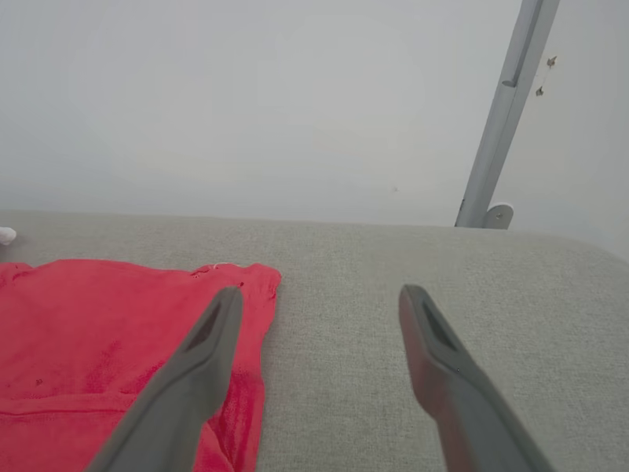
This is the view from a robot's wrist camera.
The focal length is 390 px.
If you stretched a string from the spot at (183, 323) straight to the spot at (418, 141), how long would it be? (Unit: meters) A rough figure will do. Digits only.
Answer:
0.40
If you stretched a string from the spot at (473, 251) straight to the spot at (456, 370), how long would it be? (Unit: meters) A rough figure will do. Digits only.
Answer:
0.34
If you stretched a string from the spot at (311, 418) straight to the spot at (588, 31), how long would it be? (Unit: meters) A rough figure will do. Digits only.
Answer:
0.60
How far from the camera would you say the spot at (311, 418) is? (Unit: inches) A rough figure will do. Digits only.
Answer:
10
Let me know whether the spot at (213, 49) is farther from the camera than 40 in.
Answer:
No
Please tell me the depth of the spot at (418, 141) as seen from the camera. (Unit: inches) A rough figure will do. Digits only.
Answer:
21
